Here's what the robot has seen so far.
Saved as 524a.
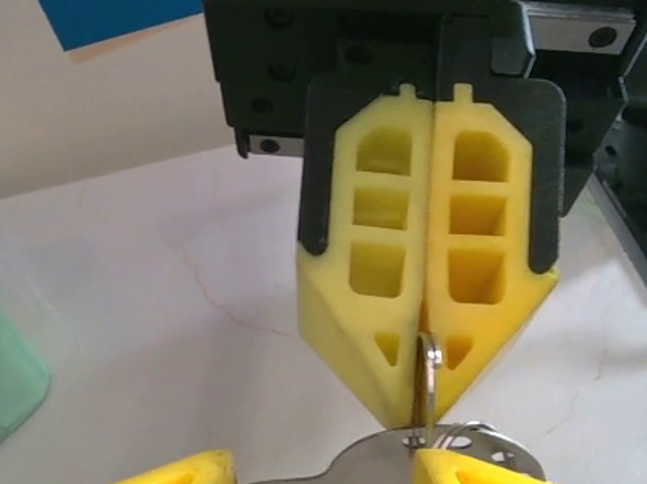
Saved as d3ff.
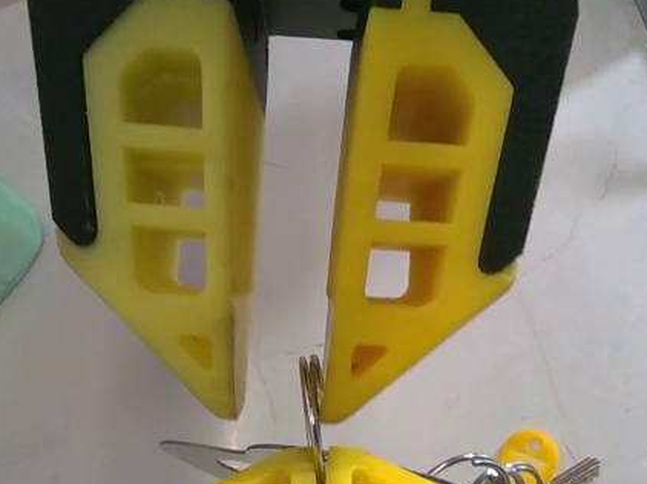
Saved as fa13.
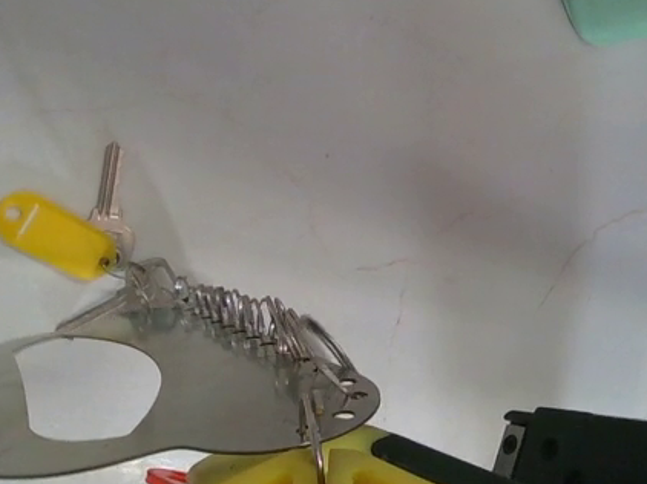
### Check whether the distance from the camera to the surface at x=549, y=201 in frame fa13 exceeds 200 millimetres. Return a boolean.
True

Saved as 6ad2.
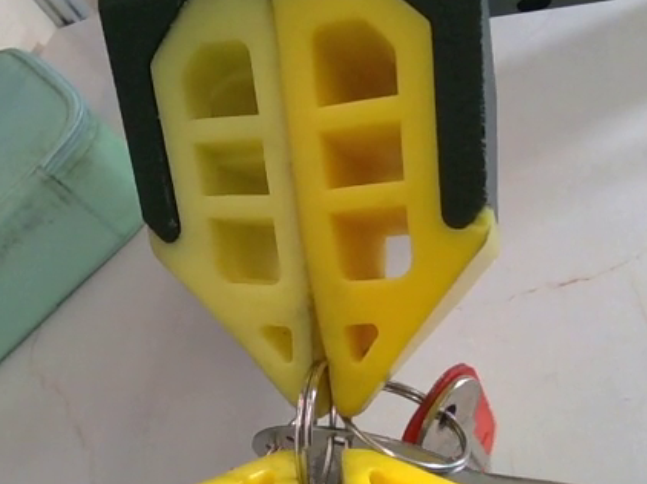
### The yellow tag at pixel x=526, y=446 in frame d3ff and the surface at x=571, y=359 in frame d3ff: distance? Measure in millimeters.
43

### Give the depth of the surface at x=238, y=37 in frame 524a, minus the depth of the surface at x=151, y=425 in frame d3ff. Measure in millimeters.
-178

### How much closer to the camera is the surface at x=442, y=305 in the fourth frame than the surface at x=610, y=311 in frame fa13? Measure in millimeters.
380

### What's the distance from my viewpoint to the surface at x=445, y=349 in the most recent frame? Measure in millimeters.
288

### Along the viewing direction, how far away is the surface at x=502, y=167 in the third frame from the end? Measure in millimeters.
82

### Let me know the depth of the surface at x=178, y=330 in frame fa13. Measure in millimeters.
269

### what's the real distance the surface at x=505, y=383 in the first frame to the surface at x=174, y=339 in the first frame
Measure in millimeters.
233

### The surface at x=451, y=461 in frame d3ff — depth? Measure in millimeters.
254

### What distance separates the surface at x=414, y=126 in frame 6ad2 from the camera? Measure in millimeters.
78

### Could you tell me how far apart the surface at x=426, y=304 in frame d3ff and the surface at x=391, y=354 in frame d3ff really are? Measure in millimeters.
9

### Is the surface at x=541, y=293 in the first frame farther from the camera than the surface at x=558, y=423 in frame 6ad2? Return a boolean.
False

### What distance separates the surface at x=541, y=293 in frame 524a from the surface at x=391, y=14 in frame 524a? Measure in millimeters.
66

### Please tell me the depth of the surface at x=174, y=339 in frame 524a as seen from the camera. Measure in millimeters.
434

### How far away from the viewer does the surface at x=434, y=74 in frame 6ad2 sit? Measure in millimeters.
76

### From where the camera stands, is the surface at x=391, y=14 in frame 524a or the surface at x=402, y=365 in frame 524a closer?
surface at x=402, y=365 in frame 524a

